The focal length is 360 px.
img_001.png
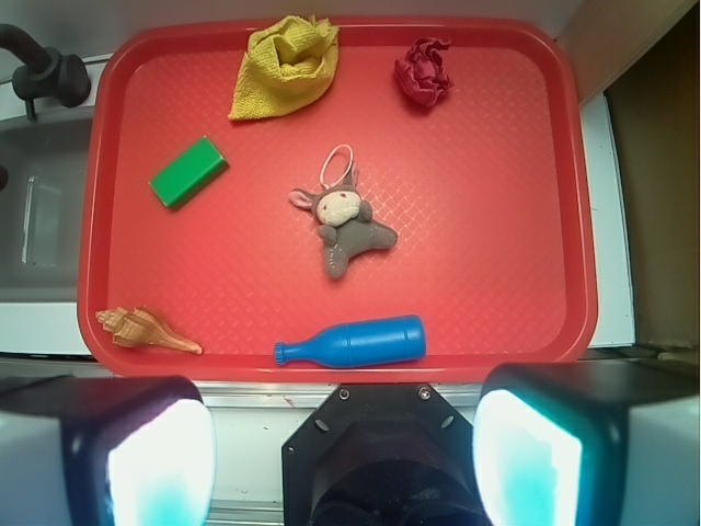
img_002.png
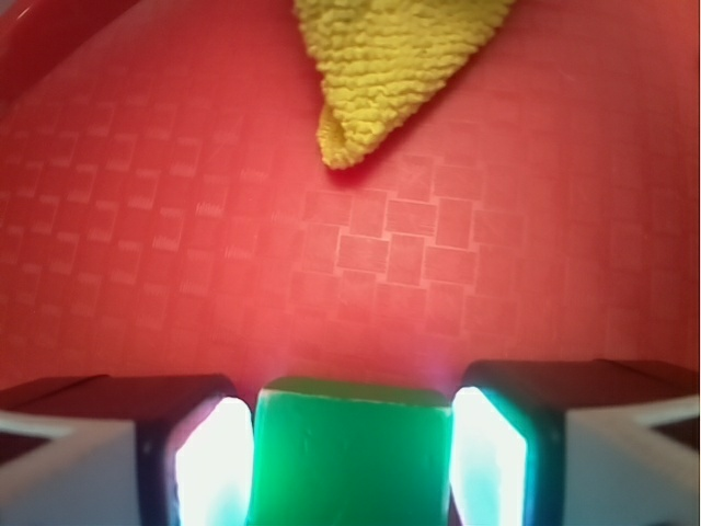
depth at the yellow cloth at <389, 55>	7.2 cm
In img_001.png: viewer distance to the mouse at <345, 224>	26.8 cm
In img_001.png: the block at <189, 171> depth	29.6 cm
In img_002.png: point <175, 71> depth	8.9 cm
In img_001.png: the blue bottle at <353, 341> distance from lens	26.6 cm
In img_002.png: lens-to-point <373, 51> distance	7.2 cm
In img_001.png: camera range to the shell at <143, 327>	27.1 cm
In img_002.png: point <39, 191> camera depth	8.9 cm
